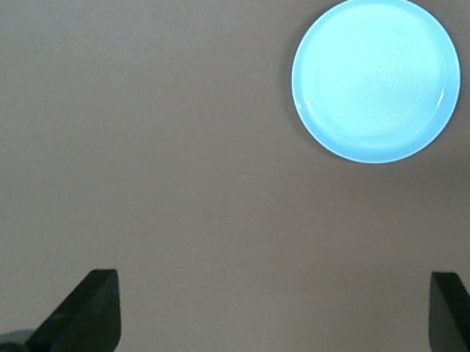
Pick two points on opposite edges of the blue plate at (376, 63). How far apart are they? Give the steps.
Physical span ≈ 18.6 cm
Edges: (292, 78), (459, 78)
Span in pixels = 459 - 292 = 167 px
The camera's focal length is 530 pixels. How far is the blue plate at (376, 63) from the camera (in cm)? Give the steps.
Depth = focal length · physical span / span in pixels = 530 · 18.6 / 167 = 59.0 cm
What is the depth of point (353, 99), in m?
0.60
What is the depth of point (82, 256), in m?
0.62
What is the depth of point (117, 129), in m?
0.60
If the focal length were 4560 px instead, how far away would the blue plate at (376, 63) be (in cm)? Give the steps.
Depth = focal length · physical span / span in pixels = 4560 · 18.6 / 167 = 507.9 cm
